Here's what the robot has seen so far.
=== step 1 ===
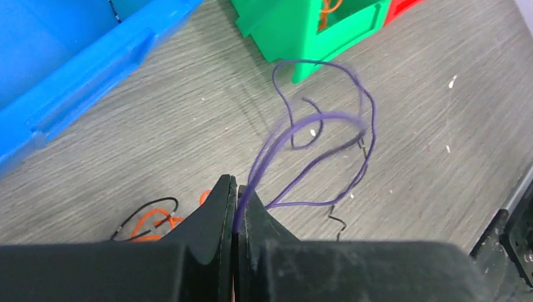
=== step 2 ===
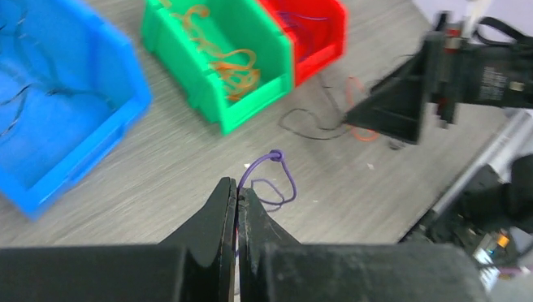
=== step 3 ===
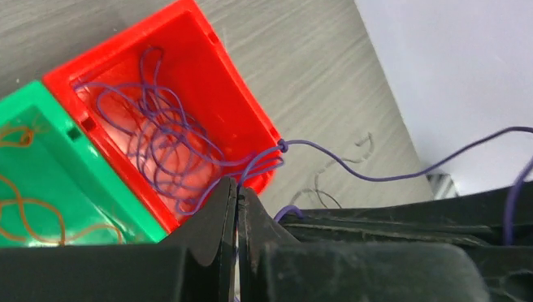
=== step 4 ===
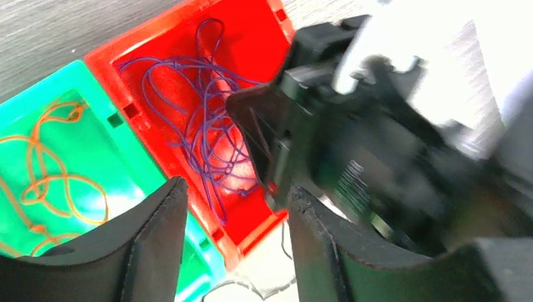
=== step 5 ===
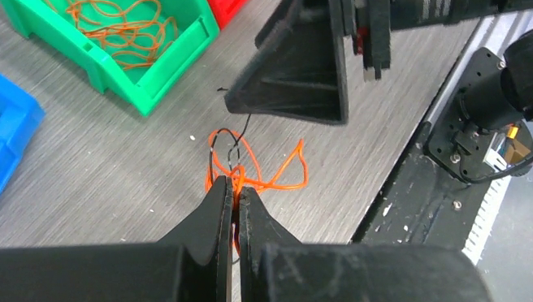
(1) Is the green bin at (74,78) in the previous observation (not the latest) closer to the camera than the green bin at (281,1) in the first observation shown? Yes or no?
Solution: yes
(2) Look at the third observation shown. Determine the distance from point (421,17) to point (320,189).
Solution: about 28.8 cm
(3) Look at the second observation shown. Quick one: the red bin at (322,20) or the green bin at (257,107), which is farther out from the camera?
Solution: the red bin
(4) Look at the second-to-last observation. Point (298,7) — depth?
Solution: about 31.8 cm
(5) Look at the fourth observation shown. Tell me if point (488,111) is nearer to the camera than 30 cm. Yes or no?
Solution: no
